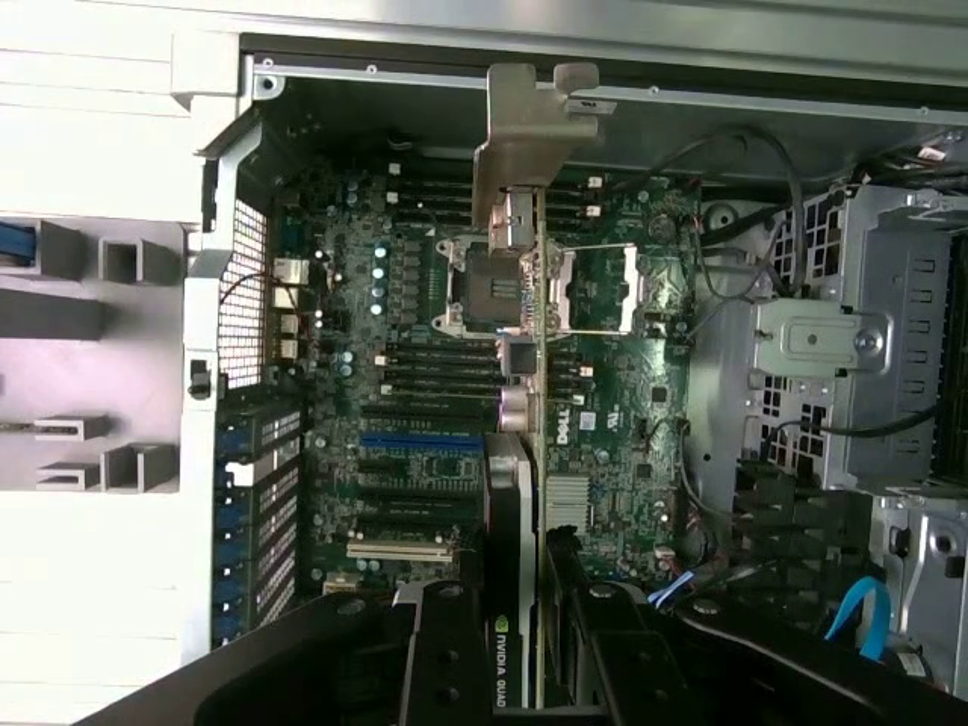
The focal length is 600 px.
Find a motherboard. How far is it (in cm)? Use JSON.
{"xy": [401, 318], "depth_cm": 44.1}
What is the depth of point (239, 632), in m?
0.338
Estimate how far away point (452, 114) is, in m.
0.342
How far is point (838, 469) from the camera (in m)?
0.378
